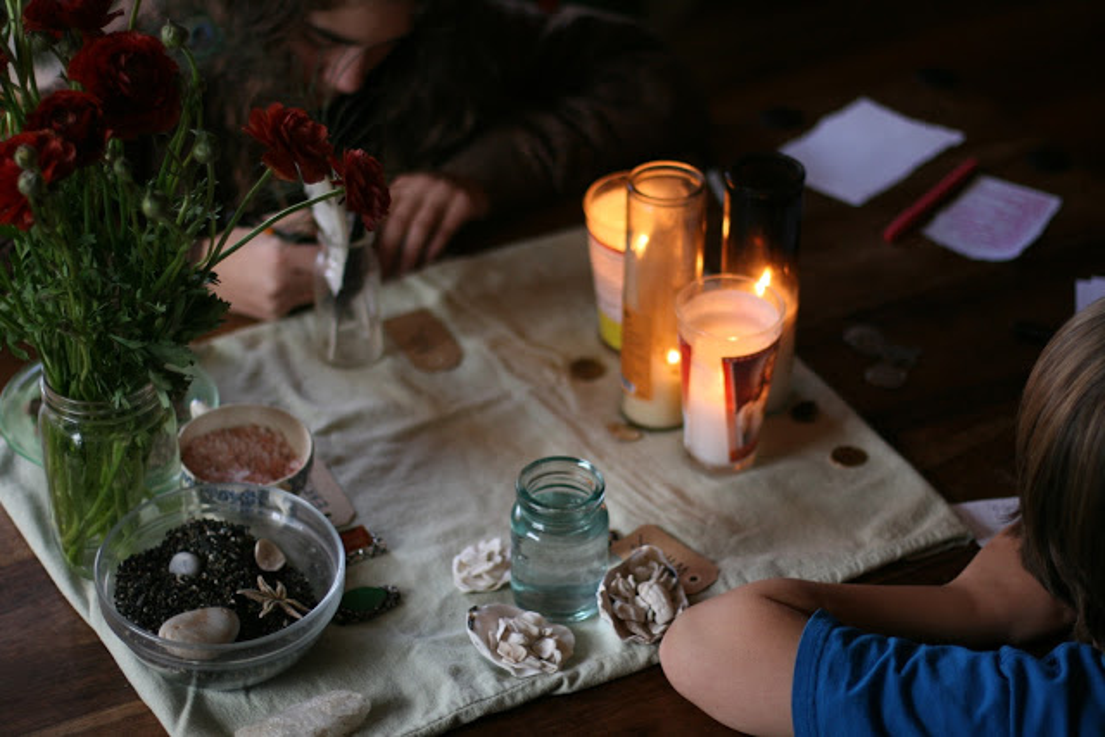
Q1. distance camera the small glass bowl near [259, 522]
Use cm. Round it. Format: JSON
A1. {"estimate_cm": 119}

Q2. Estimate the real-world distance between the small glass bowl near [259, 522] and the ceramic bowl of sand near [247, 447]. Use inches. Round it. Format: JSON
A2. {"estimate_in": 3}

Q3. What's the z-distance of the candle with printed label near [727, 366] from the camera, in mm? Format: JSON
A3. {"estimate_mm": 1213}

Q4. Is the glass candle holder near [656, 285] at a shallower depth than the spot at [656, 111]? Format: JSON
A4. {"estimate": true}

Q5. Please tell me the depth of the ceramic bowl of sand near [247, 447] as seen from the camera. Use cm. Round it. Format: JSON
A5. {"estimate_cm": 123}

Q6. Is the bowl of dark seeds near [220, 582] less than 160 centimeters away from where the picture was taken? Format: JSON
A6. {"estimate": true}

